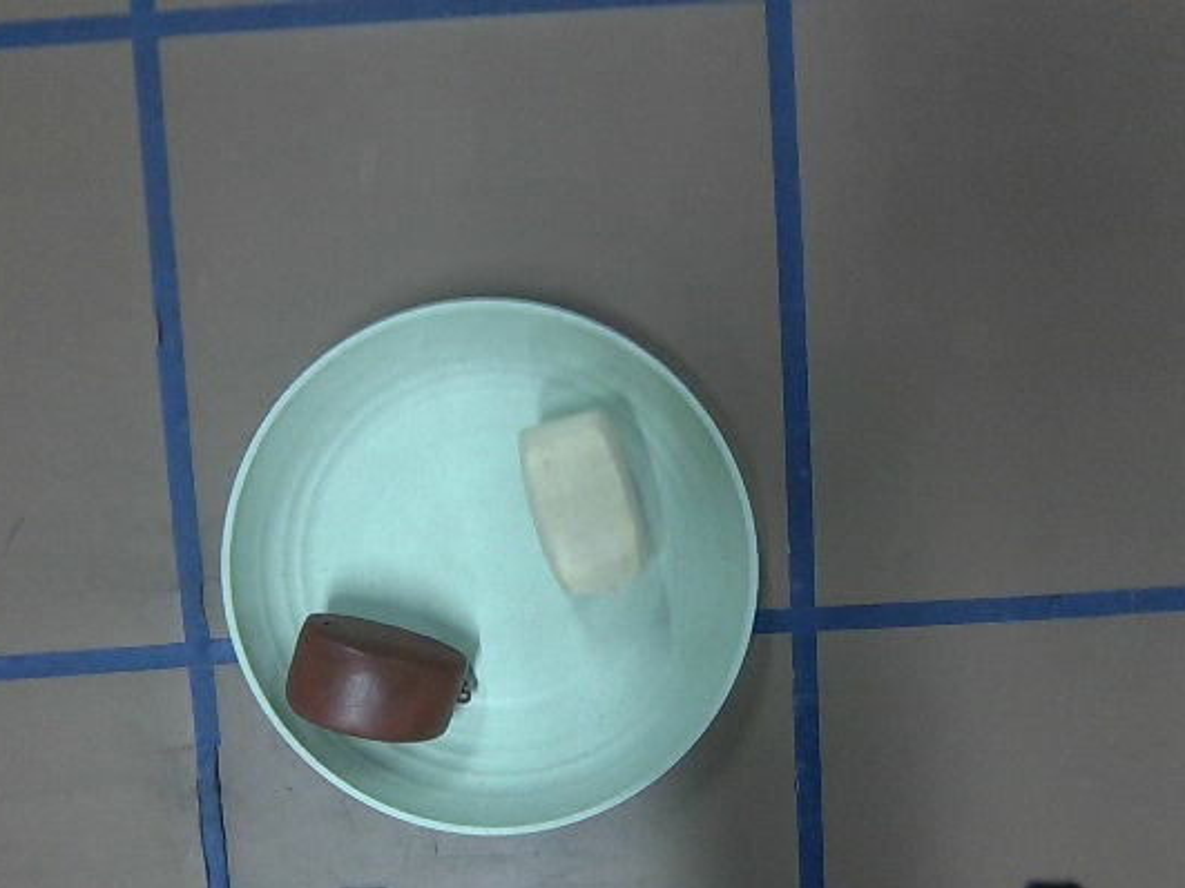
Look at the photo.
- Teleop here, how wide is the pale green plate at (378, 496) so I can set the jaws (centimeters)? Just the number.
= 20.1
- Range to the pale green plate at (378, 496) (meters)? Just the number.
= 0.405
